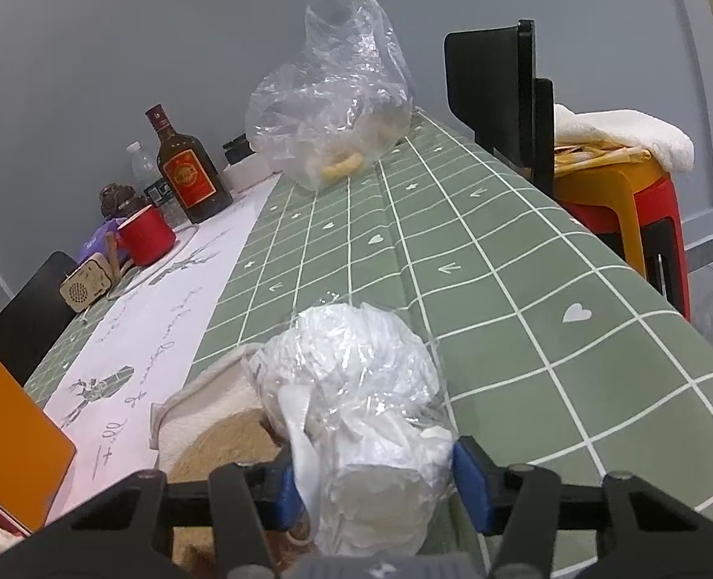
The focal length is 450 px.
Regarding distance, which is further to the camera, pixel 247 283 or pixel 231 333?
pixel 247 283

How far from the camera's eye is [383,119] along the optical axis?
578 millimetres

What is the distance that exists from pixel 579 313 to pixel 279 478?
0.175 m

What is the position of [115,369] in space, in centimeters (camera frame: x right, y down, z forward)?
(-26.3, 8.1, 44.0)

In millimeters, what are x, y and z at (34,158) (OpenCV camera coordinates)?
(-834, -361, 930)

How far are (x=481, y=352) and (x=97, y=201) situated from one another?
109.0cm

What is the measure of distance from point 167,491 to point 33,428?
1.091 ft

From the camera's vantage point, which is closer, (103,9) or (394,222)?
(394,222)

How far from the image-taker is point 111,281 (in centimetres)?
80.1

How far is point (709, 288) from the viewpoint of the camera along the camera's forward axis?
3.473 feet

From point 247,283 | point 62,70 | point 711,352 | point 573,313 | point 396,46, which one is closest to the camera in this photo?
point 711,352

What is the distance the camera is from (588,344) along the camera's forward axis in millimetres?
190

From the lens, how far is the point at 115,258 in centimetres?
75.3

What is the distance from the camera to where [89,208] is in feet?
3.309

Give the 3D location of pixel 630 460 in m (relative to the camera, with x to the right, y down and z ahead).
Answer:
(0.099, 0.060, 0.135)

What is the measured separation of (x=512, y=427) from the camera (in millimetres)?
175

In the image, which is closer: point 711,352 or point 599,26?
point 711,352

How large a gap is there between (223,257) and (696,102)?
49.37 inches

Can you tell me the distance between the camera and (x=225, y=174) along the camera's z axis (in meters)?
0.920

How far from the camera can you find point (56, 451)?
0.315 metres

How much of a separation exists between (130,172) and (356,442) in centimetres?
107.0

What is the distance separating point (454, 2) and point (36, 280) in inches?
42.88

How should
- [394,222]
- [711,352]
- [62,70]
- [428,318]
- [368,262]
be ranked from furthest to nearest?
[62,70], [394,222], [368,262], [428,318], [711,352]
